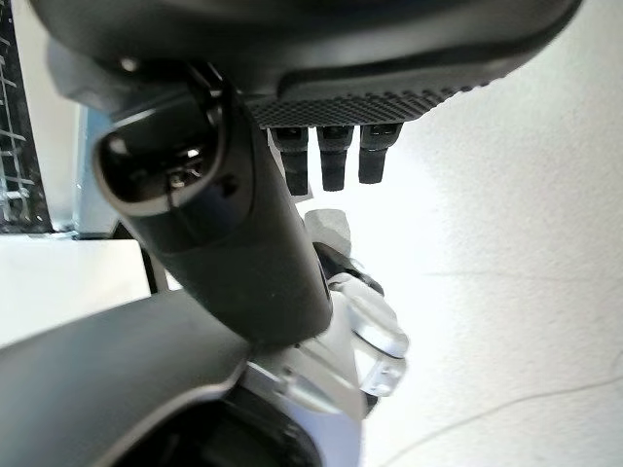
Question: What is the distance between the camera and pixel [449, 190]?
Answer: ~59.7 cm.

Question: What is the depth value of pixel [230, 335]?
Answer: ~10.4 cm.

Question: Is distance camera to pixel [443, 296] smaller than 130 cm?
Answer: Yes.

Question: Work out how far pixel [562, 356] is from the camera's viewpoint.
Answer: ~55.3 cm.

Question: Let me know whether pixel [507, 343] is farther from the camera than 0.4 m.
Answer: Yes.

